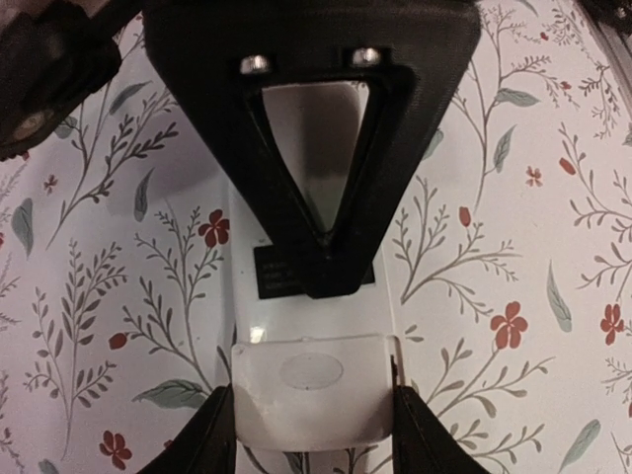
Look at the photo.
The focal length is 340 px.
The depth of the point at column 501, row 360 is 11 centimetres.
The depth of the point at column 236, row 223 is 11 centimetres.
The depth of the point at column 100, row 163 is 14 centimetres.
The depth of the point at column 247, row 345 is 10 centimetres.
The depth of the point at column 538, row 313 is 11 centimetres.
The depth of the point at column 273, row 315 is 10 centimetres.
